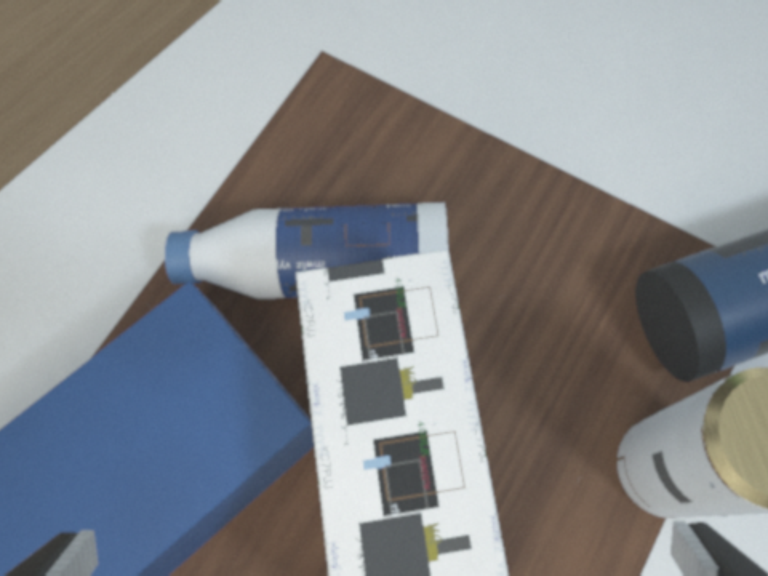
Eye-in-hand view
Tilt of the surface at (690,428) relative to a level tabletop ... 90°
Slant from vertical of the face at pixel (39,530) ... 90°
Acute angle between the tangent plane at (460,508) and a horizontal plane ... 0°
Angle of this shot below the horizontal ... 71°
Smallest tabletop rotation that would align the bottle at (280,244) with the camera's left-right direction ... 1°
